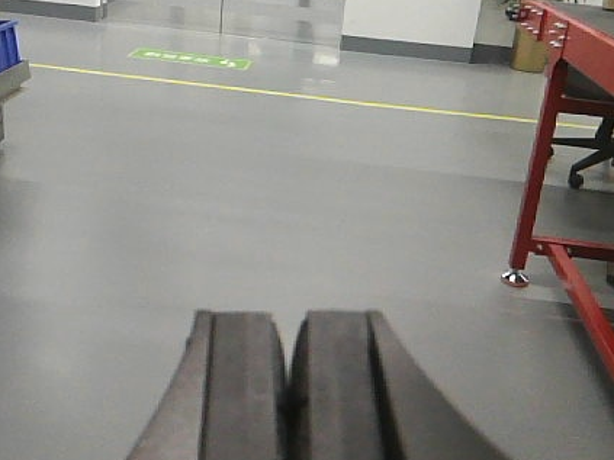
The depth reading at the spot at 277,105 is twelve feet.
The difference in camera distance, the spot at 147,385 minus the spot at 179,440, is five feet.
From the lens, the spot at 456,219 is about eight feet away.
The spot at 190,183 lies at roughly nine feet from the camera.
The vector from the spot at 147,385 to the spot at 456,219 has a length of five feet.
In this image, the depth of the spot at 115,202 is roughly eight feet.
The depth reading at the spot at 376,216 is eight feet.
